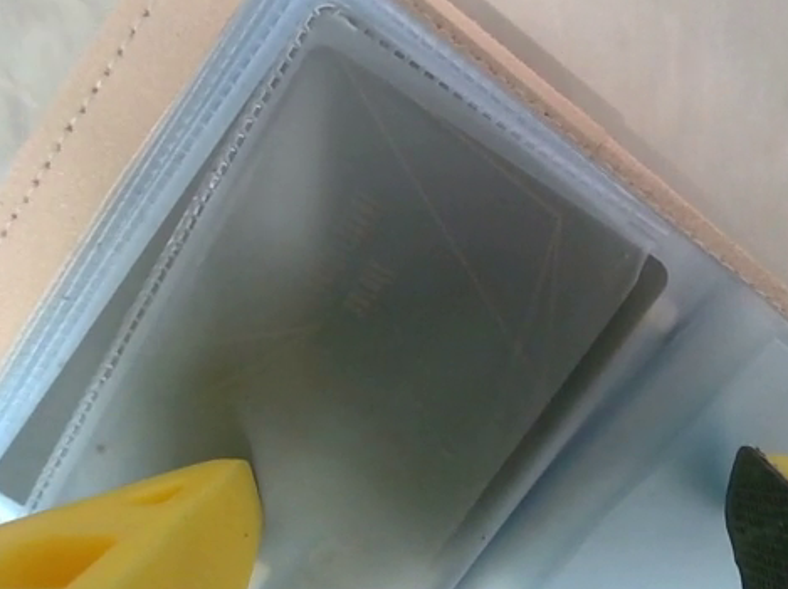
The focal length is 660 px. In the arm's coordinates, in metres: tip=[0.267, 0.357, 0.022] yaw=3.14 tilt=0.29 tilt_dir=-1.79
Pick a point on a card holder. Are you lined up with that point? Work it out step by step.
Card holder: pixel (110, 125)
Spot straight below the gripper: (494, 473)
Error right in the image ~ -0.051 m
Error up in the image ~ 0.052 m
Image right, in the arm's axes = (cos(yaw), sin(yaw)) = (cos(3.14), sin(3.14)) = (-1.000, 0.002)
Image up, in the arm's axes = (-sin(yaw), cos(yaw)) = (-0.002, -1.000)
Move = error right * image right + error up * image up = -0.051 * (-1.000, 0.002) + 0.052 * (-0.002, -1.000) = (0.051, -0.052) m
Target = tip + move = (0.267, 0.357) + (0.051, -0.052) = (0.318, 0.305) m
Distance to move = sqrt(0.051**2 + (-0.052)**2) = 0.073 m
Lined up (within 0.02 m)? 0.073 >= 0.02, so no
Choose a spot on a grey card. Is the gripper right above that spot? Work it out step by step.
Grey card: pixel (378, 344)
Spot straight below the gripper: (494, 473)
Error right in the image ~ -0.016 m
Error up in the image ~ 0.021 m
Image right, in the arm's axes = (cos(yaw), sin(yaw)) = (cos(3.14), sin(3.14)) = (-1.000, 0.002)
Image up, in the arm's axes = (-sin(yaw), cos(yaw)) = (-0.002, -1.000)
Move = error right * image right + error up * image up = -0.016 * (-1.000, 0.002) + 0.021 * (-0.002, -1.000) = (0.016, -0.021) m
Target = tip + move = (0.267, 0.357) + (0.016, -0.021) = (0.283, 0.336) m
Distance to move = sqrt(0.016**2 + (-0.021)**2) = 0.026 m
Lined up (within 0.02 m)? 0.026 >= 0.02, so no
